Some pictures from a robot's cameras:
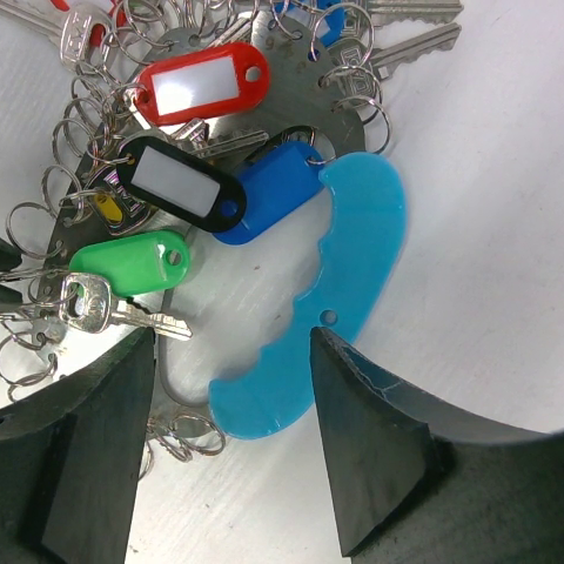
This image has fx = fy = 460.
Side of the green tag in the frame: left.
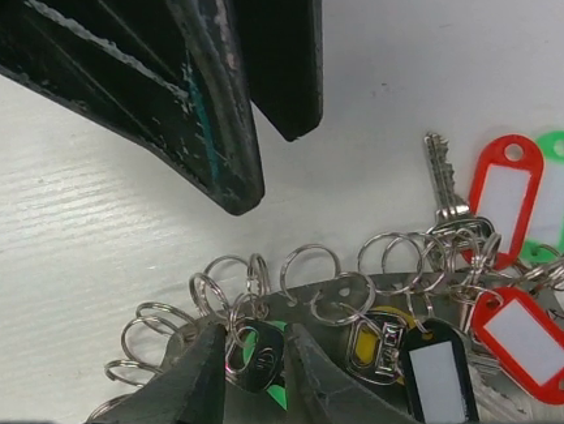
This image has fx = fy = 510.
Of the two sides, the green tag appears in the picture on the right.
